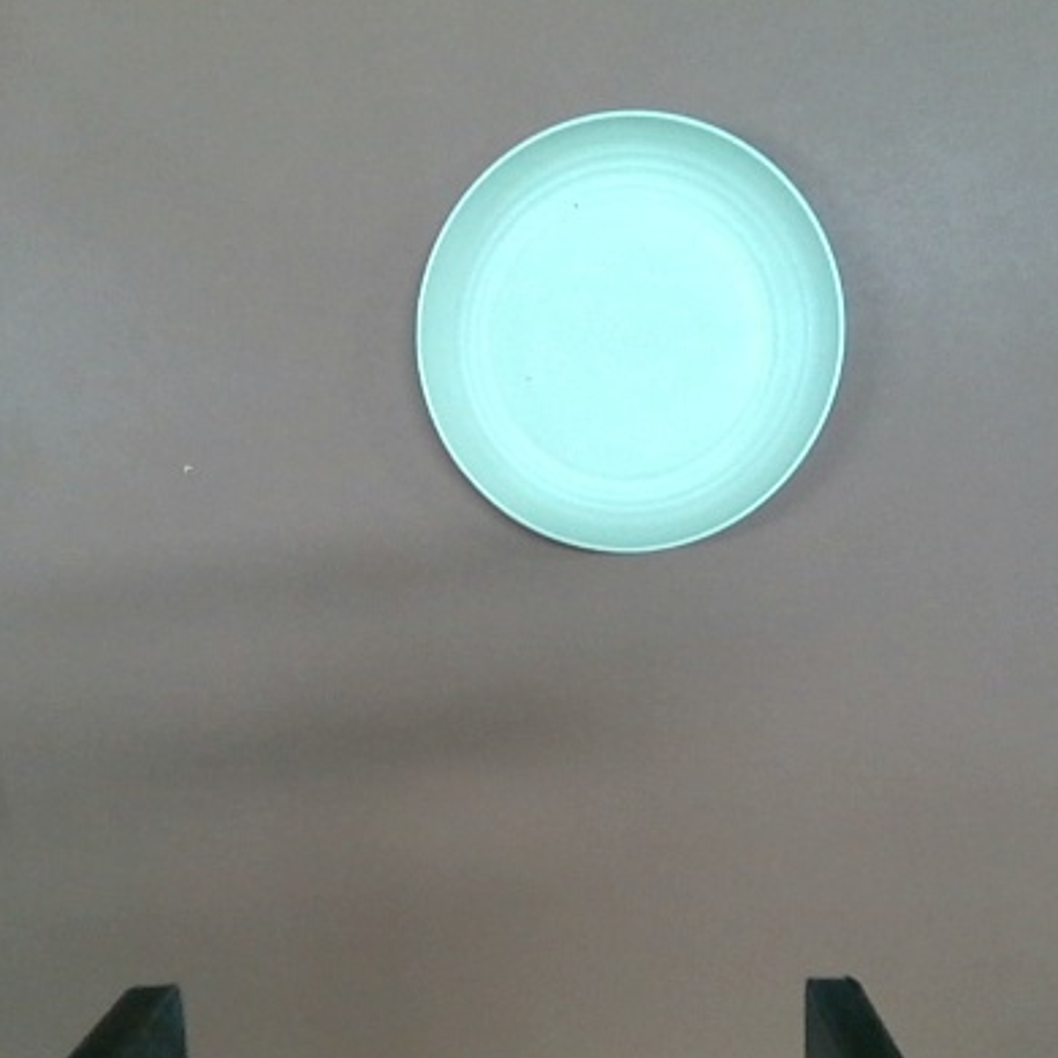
<question>Ignore everything else; how wide is the mint plate at (628, 332)?
[a] 6.6 cm [b] 10.0 cm [c] 15.1 cm [d] 22.8 cm</question>
<answer>d</answer>
<question>How far into the scene is the mint plate at (628, 332), counting from the camera?
[a] 115.4 cm [b] 28.4 cm [c] 232.7 cm [d] 57.2 cm</question>
<answer>d</answer>
